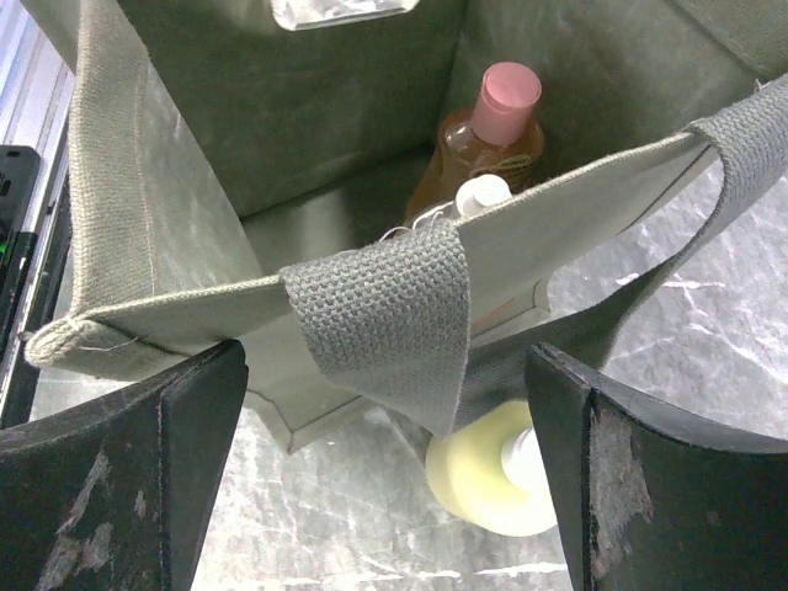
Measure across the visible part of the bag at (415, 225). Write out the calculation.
Physical span ≈ 17.3 cm
Endpoints: (74, 225), (727, 225)
Span in pixels = 727 − 74 = 653 px
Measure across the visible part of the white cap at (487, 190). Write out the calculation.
Physical span ≈ 2.7 cm
Endpoints: (455, 205), (505, 182)
Span in pixels = √((505 − 455)² + (205 − 182)²) = 55 px
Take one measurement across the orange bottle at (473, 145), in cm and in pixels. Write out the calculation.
Physical span ≈ 5.7 cm
Endpoints: (440, 131), (530, 170)
Span in pixels = √((530 − 440)² + (170 − 131)²) = 98 px
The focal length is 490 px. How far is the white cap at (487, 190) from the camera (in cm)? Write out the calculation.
Distance from the camera = focal length × physical span / span in pixels = 490 × 2.7 / 55 = 24.1 cm
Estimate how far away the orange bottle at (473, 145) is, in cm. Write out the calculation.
Distance from the camera = focal length × physical span / span in pixels = 490 × 5.7 / 98 = 28.5 cm
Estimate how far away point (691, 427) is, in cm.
8.0
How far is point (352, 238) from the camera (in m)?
0.425
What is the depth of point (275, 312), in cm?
12.5
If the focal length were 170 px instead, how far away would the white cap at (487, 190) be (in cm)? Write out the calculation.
Distance from the camera = focal length × physical span / span in pixels = 170 × 2.7 / 55 = 8.3 cm
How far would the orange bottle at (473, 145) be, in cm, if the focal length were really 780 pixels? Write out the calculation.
Distance from the camera = focal length × physical span / span in pixels = 780 × 5.7 / 98 = 45.4 cm
